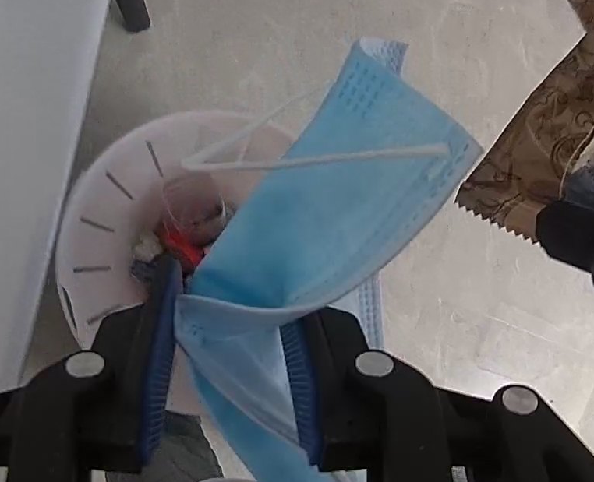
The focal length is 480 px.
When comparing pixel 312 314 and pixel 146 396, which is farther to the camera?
pixel 312 314

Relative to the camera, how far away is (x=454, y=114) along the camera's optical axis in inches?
40.47

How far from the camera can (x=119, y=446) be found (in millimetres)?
64

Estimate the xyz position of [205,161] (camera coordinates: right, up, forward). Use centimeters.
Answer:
(-9.1, 7.9, 46.6)

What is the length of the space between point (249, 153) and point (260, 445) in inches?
14.00

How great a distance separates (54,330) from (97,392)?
2.835 feet

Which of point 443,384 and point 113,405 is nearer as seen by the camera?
point 113,405

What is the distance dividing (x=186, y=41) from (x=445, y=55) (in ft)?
1.96

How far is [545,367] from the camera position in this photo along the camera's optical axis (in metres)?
1.07

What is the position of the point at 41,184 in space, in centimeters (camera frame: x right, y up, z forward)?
(-8.6, 1.7, 14.5)

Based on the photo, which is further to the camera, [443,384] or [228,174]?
[443,384]

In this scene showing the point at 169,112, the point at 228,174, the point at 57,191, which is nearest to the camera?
the point at 57,191

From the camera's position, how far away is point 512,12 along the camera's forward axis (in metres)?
1.09

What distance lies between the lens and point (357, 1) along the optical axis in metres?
0.99

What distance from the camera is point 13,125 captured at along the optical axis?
14.3cm

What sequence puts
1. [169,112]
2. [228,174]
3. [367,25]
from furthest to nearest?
[367,25]
[169,112]
[228,174]

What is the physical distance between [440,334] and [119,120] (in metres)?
0.80

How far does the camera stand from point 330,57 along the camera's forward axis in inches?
37.93

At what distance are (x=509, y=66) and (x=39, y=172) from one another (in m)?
1.20

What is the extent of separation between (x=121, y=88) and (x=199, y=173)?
19.37 inches

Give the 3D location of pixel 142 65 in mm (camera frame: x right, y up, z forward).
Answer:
(-305, 347, 870)

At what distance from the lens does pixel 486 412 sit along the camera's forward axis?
7.4cm

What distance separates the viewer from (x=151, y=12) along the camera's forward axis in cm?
87.8
